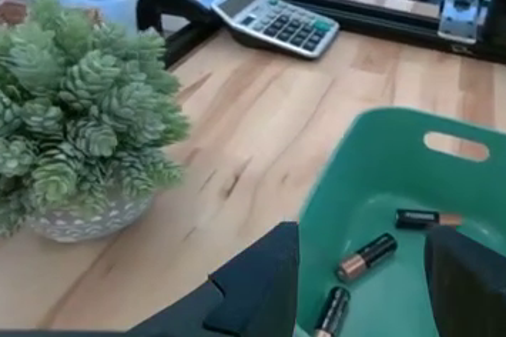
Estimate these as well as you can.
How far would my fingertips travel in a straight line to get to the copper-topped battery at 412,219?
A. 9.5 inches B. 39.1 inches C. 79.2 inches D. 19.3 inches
A
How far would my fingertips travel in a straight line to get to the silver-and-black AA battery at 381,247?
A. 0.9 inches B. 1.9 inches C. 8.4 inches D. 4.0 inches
C
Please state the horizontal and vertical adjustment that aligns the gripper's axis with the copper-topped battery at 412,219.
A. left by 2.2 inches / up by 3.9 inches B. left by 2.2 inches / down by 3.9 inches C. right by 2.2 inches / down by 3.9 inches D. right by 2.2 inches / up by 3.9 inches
C
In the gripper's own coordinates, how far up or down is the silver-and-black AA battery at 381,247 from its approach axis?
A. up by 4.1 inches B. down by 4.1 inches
B
